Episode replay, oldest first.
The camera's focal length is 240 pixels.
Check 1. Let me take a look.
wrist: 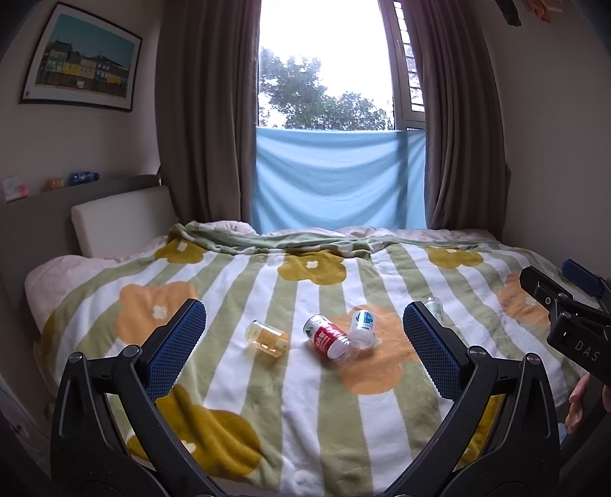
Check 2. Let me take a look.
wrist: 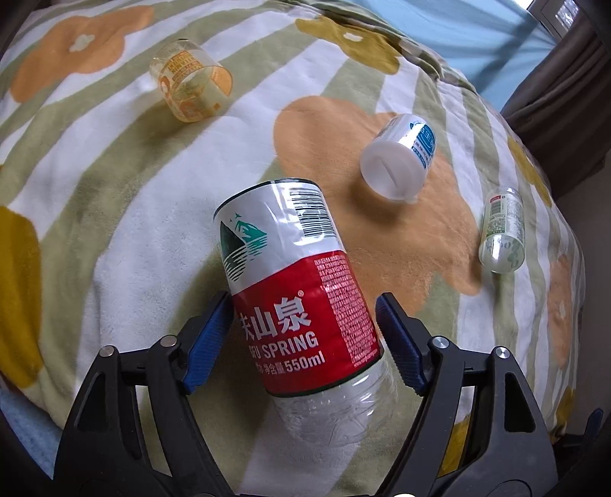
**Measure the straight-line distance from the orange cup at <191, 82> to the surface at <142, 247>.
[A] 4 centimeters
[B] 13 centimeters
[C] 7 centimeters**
B

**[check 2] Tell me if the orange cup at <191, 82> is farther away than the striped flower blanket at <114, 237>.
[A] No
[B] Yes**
B

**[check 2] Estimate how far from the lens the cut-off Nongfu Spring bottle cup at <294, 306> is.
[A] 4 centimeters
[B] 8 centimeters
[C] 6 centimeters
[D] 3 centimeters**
B

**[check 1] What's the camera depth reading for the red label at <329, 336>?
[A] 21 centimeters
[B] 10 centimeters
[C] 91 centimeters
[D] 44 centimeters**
D

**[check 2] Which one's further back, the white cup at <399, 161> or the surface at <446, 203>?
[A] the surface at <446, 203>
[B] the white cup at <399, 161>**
A

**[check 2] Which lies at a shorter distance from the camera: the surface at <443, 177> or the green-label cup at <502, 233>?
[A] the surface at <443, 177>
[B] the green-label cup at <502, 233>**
B

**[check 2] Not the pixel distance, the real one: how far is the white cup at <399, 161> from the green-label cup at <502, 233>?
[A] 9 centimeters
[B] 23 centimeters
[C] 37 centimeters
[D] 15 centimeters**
D

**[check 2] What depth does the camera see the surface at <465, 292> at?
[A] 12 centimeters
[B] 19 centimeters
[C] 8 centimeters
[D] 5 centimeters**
B

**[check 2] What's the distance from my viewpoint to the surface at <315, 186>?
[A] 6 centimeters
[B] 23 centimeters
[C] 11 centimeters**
C

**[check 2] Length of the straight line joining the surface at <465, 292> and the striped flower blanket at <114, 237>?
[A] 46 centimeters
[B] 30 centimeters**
B

